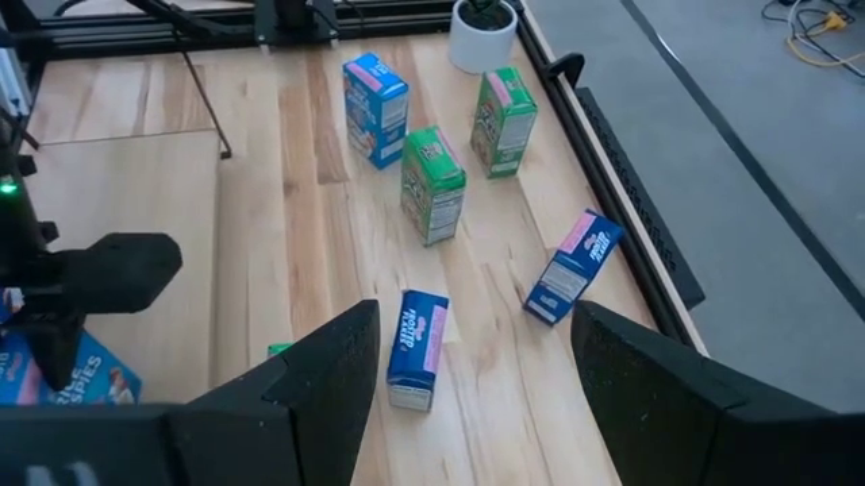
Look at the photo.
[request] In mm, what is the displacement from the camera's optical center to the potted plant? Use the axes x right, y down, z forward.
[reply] (54, -343, 666)
